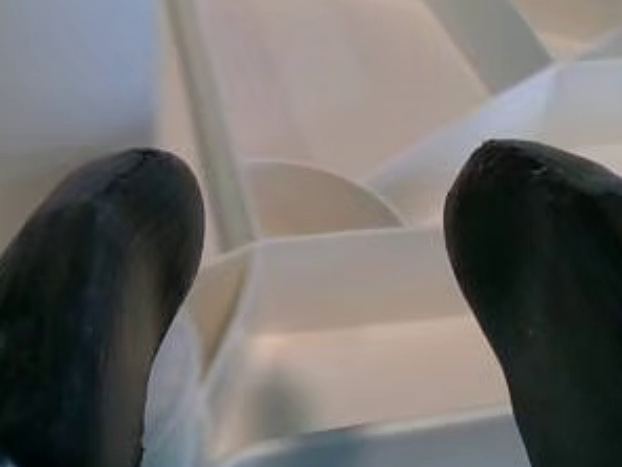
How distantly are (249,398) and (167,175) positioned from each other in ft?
0.280

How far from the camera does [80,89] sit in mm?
99

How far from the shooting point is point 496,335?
3.80 inches

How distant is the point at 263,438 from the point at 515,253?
0.298ft

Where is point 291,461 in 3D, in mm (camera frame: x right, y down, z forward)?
(-4, 43, 163)

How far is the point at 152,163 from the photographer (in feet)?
0.305

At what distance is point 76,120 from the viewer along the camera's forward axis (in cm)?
10.2

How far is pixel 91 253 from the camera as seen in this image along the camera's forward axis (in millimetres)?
71

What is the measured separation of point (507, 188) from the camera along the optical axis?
0.298 feet

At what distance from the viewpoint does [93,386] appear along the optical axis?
0.210ft

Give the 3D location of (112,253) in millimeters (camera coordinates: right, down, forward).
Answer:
(-18, 2, 74)

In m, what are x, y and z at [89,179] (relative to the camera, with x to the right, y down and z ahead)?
(-0.023, -0.005, 0.086)

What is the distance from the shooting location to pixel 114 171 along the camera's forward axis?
3.49 inches

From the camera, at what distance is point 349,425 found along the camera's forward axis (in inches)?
6.61
